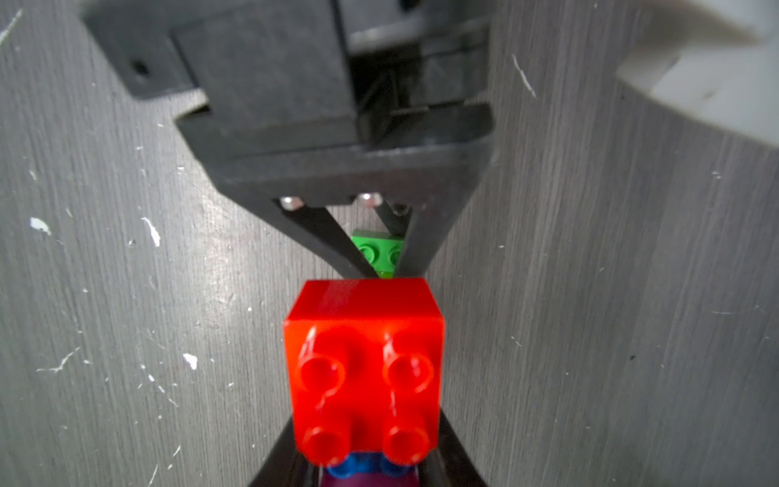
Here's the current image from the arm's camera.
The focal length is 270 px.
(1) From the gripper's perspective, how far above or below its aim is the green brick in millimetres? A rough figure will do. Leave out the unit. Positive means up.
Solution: 25
